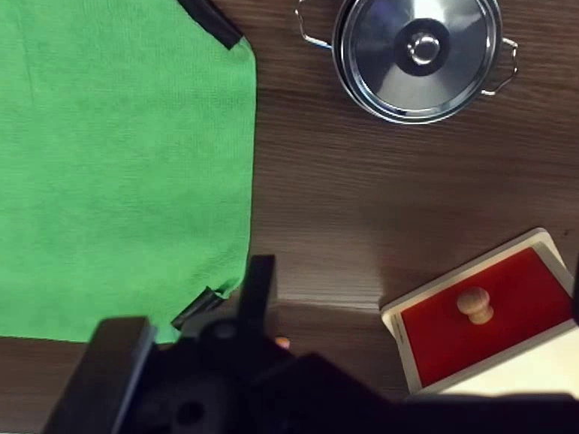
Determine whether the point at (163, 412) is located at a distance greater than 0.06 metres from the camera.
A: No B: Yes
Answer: B
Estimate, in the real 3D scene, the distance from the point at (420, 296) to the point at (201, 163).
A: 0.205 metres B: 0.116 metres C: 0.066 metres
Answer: A
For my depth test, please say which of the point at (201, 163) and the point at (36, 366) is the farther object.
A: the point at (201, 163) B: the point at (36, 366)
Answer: B
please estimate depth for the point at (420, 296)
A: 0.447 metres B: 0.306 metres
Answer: A
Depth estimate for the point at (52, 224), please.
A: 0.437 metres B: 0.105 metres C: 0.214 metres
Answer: A
